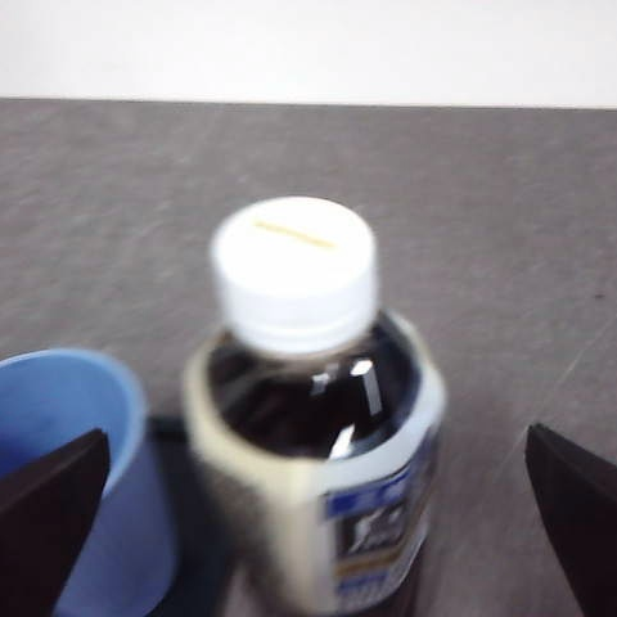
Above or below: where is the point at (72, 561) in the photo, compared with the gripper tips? below
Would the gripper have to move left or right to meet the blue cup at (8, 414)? left
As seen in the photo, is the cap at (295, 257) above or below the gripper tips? above
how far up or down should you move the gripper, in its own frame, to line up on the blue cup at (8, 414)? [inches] 2.1 down
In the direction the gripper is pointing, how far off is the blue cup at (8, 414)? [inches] 3.8
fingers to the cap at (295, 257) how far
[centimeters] 4.2
